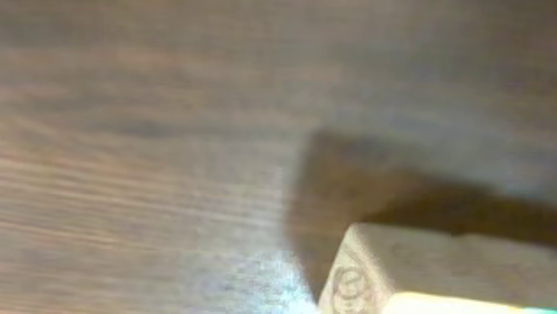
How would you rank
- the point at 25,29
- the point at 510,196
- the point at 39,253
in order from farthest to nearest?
1. the point at 510,196
2. the point at 39,253
3. the point at 25,29

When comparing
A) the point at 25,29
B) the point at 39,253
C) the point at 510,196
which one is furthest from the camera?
the point at 510,196

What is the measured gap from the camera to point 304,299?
0.512 feet

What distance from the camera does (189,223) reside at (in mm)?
139

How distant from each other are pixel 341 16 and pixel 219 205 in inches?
2.00

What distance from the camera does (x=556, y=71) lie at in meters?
0.14

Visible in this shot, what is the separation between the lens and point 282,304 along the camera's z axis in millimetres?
155

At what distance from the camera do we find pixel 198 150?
131mm

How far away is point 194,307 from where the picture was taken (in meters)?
0.15

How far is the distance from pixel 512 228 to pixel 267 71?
0.259 ft

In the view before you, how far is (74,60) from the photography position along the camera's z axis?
0.12m

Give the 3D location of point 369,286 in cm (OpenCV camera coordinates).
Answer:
(2.0, 2.9, 13.4)

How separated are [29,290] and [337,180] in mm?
82

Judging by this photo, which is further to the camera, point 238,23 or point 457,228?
point 457,228

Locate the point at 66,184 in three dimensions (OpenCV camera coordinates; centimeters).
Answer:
(-4.9, 0.6, 12.7)

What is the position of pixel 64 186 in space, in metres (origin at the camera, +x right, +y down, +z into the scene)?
(-0.050, 0.007, 0.127)

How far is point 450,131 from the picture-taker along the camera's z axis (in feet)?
0.47

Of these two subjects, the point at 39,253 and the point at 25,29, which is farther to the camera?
the point at 39,253

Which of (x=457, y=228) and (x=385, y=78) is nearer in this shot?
(x=385, y=78)

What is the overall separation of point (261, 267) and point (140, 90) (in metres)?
0.06

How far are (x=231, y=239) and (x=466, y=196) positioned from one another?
5.9cm

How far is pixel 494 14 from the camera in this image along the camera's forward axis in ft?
0.44

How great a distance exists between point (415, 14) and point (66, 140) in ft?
0.26
